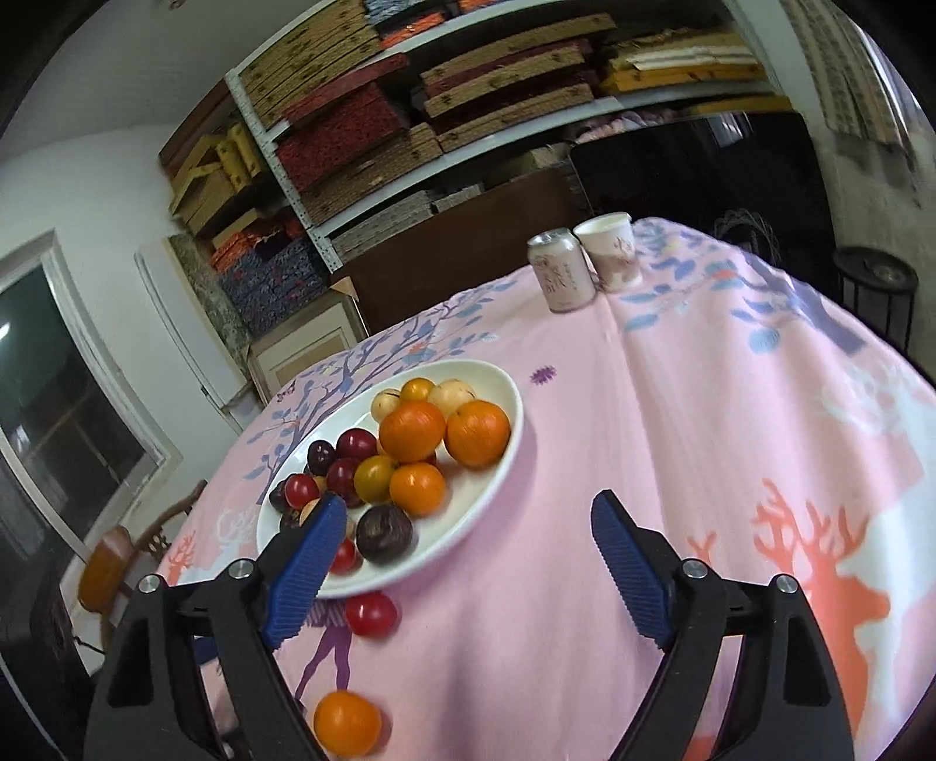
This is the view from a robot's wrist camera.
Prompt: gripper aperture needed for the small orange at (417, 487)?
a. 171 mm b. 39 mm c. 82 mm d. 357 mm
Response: b

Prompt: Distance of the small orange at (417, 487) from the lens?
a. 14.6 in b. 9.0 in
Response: b

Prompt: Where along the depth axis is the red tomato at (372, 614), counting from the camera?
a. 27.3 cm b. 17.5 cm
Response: b

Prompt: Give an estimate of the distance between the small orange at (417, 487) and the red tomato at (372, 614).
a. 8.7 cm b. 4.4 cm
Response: a

